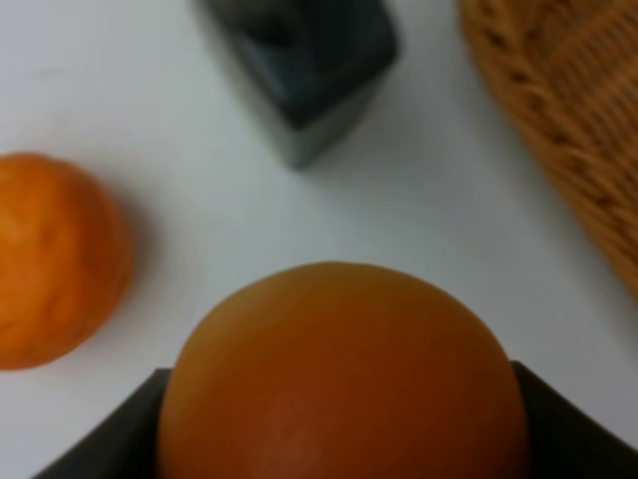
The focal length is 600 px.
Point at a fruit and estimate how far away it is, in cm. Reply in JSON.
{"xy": [65, 235], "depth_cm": 18.4}
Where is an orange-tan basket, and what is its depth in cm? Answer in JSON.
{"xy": [556, 60], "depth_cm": 23.3}
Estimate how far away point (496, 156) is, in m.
0.25
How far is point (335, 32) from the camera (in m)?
0.14
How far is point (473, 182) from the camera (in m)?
0.25
